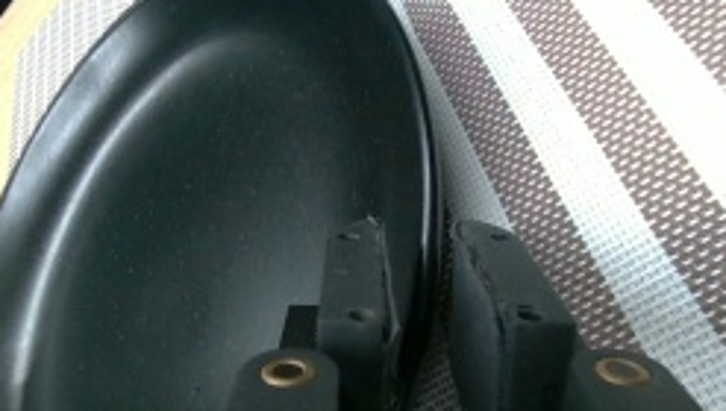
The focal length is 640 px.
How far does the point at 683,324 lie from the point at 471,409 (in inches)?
1.79

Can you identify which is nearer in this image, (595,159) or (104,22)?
(595,159)

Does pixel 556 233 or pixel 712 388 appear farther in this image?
pixel 556 233

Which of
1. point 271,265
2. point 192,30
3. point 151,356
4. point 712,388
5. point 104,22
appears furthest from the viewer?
point 104,22

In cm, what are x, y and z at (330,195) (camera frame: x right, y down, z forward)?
(-0.8, -0.3, 16.7)

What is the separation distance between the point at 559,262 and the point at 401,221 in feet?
0.106

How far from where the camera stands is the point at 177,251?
0.671 feet

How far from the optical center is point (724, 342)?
10.1cm

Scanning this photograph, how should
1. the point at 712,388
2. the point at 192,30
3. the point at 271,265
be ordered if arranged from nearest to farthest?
the point at 712,388 < the point at 271,265 < the point at 192,30

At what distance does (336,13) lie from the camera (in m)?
0.171

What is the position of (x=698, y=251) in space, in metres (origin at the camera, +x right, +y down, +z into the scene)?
(0.057, 0.008, 0.108)

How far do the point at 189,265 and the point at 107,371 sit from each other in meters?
0.047

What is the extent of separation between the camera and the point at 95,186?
24.5 centimetres

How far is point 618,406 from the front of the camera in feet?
0.206

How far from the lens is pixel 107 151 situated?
24.6cm

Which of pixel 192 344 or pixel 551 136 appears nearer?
pixel 551 136

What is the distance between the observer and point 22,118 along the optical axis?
1.147 ft

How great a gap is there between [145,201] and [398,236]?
0.135 meters

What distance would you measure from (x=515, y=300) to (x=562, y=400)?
0.041 ft

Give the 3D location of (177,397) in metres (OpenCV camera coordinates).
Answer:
(-0.053, 0.056, 0.182)

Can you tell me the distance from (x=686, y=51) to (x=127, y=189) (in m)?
0.188

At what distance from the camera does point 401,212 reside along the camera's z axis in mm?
121

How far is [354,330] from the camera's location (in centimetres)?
7.4
